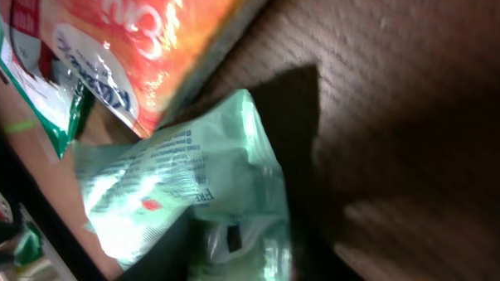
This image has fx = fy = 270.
**Question:** Shift the hand to face the green packet at column 205, row 166: how much over and up or down, in mm? Tell me briefly.
**Answer:** It needs 10 millimetres left and 28 millimetres up.

